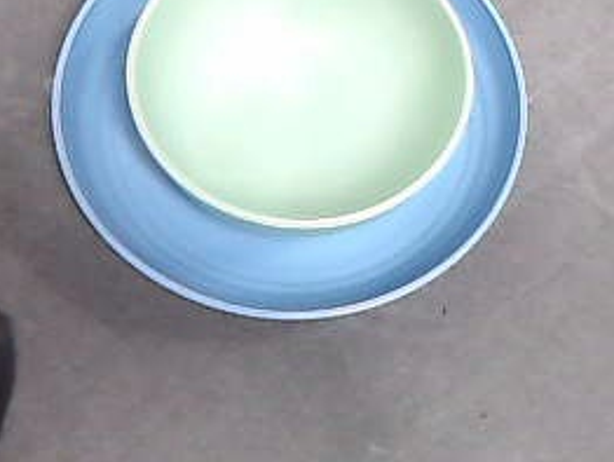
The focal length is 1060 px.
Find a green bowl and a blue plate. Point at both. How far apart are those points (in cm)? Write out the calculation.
Green bowl: at (296, 62), depth ≈ 47.6 cm
Blue plate: at (230, 263), depth ≈ 42.4 cm
Offset in the image plane ≈ 8.4 cm
Depth offset = 47.6 − 42.4 = 5.2 cm
Total distance = √(offset in the image plane² + depth offset²) = √(8.4² + 5.2²) = 9.9 cm
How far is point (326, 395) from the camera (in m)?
0.420
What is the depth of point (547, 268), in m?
0.457
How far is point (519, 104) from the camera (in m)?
0.471
